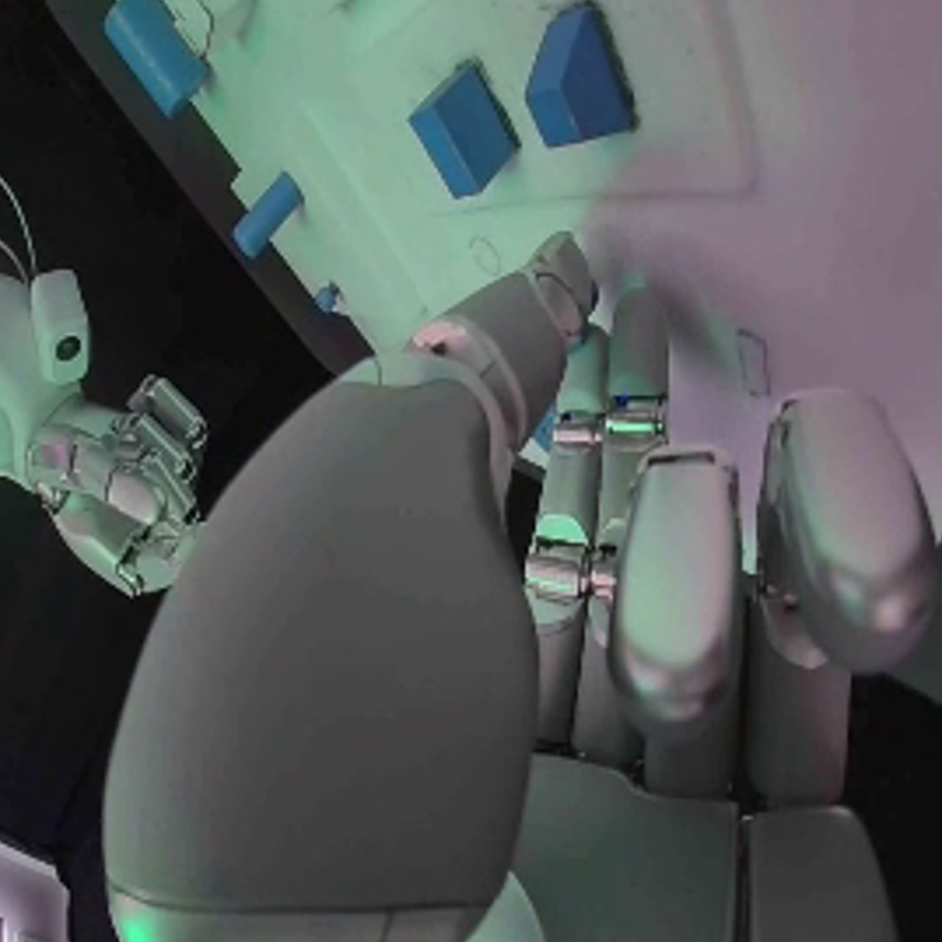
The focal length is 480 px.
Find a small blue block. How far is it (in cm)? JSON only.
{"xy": [460, 124], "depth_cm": 10.0}
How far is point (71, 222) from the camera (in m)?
0.499
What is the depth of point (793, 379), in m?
0.110
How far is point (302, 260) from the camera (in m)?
0.296
